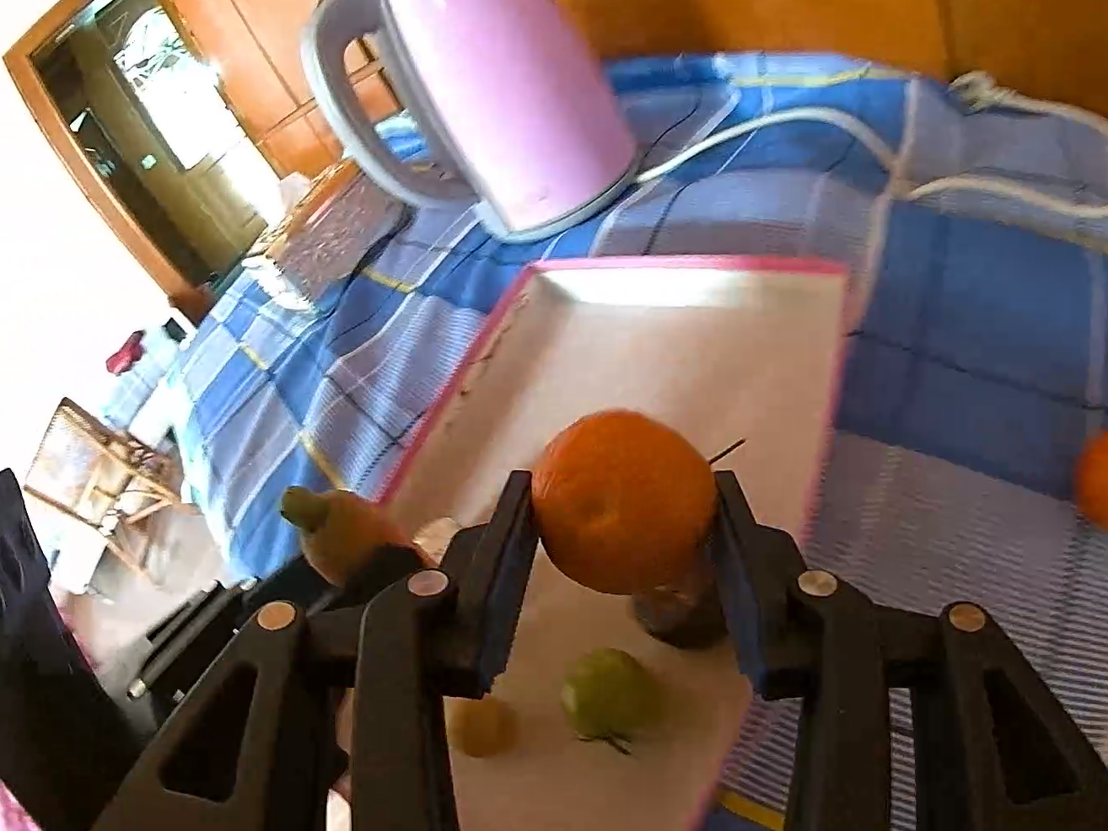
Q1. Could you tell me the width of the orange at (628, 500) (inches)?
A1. 1.5

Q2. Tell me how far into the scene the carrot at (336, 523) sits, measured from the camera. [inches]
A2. 4.9

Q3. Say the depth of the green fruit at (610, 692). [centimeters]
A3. 13.6

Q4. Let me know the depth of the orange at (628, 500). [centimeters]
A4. 9.6

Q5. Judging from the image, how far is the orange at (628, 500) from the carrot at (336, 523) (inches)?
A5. 3.5

